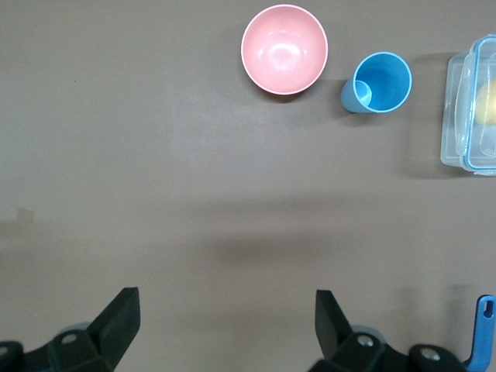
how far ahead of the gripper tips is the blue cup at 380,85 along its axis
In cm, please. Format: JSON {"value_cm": 34.2}
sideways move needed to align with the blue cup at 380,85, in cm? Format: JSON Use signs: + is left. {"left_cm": -22.5}
